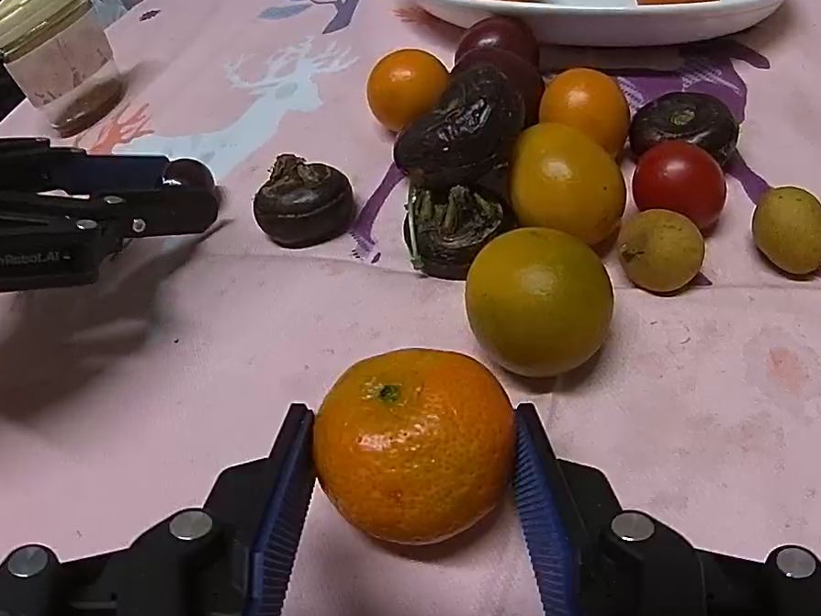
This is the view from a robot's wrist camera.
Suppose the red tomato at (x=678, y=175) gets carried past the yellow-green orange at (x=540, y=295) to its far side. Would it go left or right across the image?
left
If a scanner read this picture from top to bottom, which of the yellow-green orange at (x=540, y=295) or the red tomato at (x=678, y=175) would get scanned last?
the yellow-green orange
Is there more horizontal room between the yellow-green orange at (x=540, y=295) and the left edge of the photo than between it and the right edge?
yes
